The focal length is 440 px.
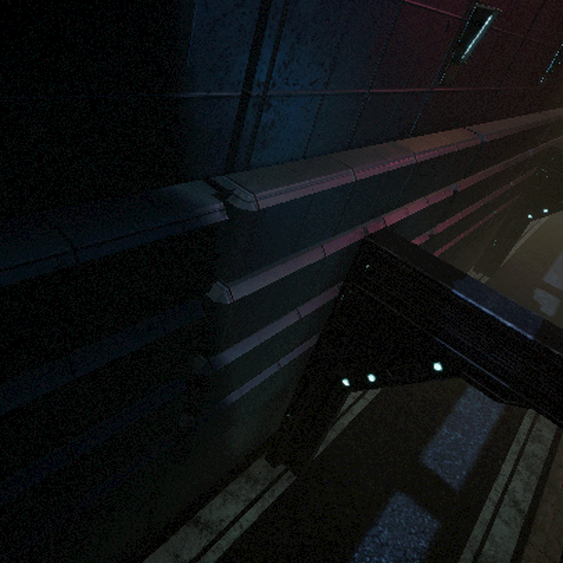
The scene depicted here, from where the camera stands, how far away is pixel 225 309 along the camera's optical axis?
3940mm

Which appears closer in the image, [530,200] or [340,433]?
[340,433]

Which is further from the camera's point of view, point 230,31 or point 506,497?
point 506,497

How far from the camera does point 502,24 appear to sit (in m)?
5.79

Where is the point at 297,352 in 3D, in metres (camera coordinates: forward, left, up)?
(6.39, -0.21, -1.01)

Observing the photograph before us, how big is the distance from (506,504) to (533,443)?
2183mm

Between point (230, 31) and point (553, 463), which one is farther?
point (553, 463)

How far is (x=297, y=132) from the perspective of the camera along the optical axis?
3.61 m

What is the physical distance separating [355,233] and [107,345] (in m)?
3.46

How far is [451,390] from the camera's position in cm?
1142

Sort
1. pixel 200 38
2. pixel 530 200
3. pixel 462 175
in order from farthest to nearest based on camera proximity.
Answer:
pixel 530 200 > pixel 462 175 > pixel 200 38

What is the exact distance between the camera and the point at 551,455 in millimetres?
10665

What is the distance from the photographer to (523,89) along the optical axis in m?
8.54

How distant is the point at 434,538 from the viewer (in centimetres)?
816

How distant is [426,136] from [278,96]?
3999mm

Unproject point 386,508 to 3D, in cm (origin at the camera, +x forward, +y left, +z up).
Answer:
(834, -187, -410)

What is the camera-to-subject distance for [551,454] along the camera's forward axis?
421 inches

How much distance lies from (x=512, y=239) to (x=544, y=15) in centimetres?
1039

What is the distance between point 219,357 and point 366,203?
237cm

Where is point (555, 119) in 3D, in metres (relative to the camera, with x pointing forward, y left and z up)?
(12.24, -7.28, 4.35)

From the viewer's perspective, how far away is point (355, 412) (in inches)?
391

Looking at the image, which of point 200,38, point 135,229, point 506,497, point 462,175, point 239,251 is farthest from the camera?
point 506,497

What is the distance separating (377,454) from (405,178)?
6001mm
